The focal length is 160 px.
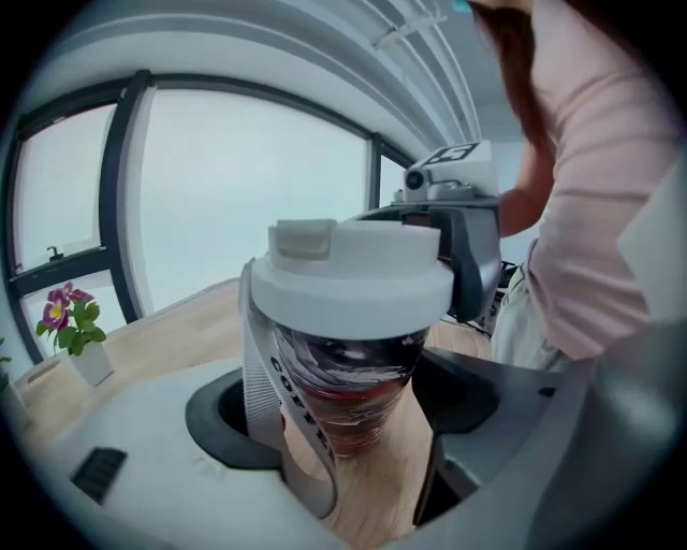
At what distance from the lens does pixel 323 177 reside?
40.10 inches

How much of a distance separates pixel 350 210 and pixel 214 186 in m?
0.945

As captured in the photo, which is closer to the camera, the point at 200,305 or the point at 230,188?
the point at 200,305

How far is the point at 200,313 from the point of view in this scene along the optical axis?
306mm

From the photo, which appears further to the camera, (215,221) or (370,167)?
(370,167)

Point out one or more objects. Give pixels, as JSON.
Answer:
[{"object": "grey strap", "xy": [258, 375]}]

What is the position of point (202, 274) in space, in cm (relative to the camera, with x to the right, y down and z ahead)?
(-74.2, 0.8, 67.3)

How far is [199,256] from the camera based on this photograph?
2.125ft

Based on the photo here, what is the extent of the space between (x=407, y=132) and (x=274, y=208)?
4.073 ft

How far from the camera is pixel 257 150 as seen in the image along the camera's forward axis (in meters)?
0.694

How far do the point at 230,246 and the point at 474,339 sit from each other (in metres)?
1.033

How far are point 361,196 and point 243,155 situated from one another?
3.045 feet

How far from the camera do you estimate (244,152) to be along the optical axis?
25.72 inches

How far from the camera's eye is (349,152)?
3.600ft

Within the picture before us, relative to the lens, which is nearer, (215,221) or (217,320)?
(217,320)

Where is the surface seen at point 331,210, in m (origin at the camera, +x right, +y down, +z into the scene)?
(-0.111, -0.458, 1.128)

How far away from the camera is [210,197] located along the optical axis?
618 millimetres

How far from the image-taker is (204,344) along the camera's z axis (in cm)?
22.1
